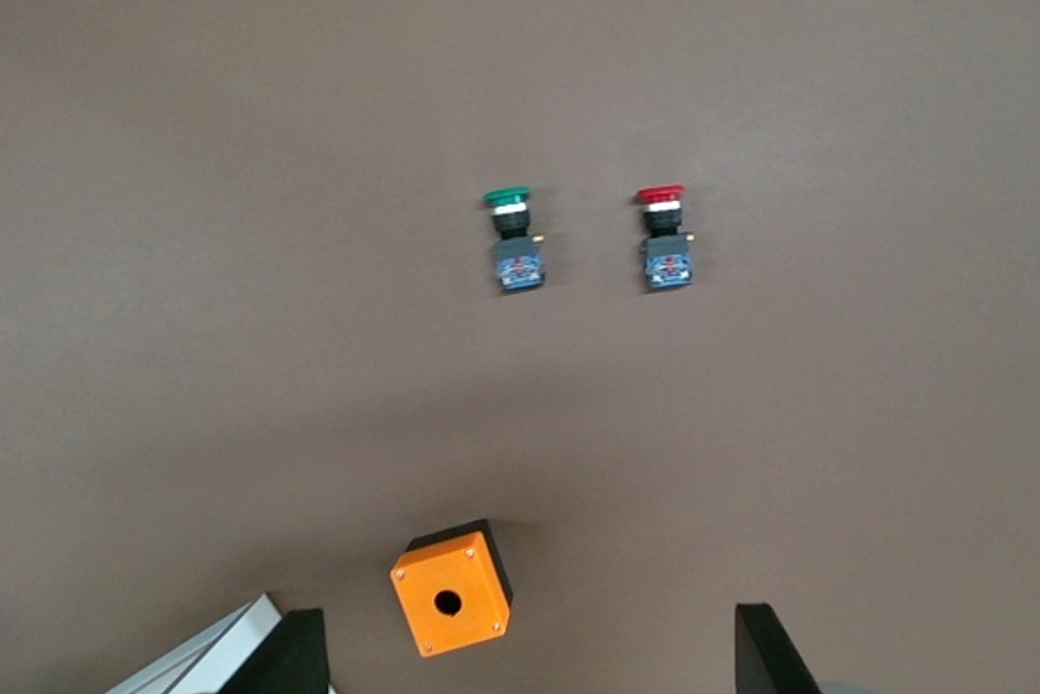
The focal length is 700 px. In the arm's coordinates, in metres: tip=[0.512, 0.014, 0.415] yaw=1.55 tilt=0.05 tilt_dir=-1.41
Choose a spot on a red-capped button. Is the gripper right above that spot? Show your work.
Red-capped button: at (664, 237)
Where the gripper would land: (585, 373)
Error right in the picture ≈ 0.063 m
Error up in the picture ≈ 0.109 m
Picture right, in the arm's axes = (cos(yaw), sin(yaw)) = (cos(1.55), sin(1.55)) = (0.021, 1.000)
Picture up, in the arm's axes = (-sin(yaw), cos(yaw)) = (-1.000, 0.021)
Move = error right * picture right + error up * picture up = 0.063 * (0.021, 1.000) + 0.109 * (-1.000, 0.021) = (-0.108, 0.065) m
New position = tip + move = (0.512, 0.014) + (-0.108, 0.065) = (0.404, 0.079) m
Length of the move = sqrt((-0.108)^2 + 0.065^2) = 0.126 m
Lined up (within 0.02 m)? 0.126 >= 0.02, so no
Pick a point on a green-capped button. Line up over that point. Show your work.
Green-capped button: at (513, 237)
Where the gripper would land: (585, 373)
Error right in the picture ≈ -0.055 m
Error up in the picture ≈ 0.111 m
Picture right, in the arm's axes = (cos(yaw), sin(yaw)) = (cos(1.55), sin(1.55)) = (0.021, 1.000)
Picture up, in the arm's axes = (-sin(yaw), cos(yaw)) = (-1.000, 0.021)
Move = error right * picture right + error up * picture up = -0.055 * (0.021, 1.000) + 0.111 * (-1.000, 0.021) = (-0.112, -0.053) m
New position = tip + move = (0.512, 0.014) + (-0.112, -0.053) = (0.400, -0.039) m
Length of the move = sqrt((-0.112)^2 + (-0.053)^2) = 0.124 m
Lined up already (within 0.02 m)? 0.124 >= 0.02, so no
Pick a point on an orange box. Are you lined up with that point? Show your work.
Orange box: at (452, 585)
Where the gripper would land: (585, 373)
Error right in the picture ≈ -0.104 m
Error up in the picture ≈ -0.160 m
Picture right, in the arm's axes = (cos(yaw), sin(yaw)) = (cos(1.55), sin(1.55)) = (0.021, 1.000)
Picture up, in the arm's axes = (-sin(yaw), cos(yaw)) = (-1.000, 0.021)
Move = error right * picture right + error up * picture up = -0.104 * (0.021, 1.000) + (-0.160) * (-1.000, 0.021) = (0.158, -0.107) m
New position = tip + move = (0.512, 0.014) + (0.158, -0.107) = (0.670, -0.093) m
Length of the move = sqrt(0.158^2 + (-0.107)^2) = 0.191 m
Lined up (within 0.02 m)? 0.191 >= 0.02, so no
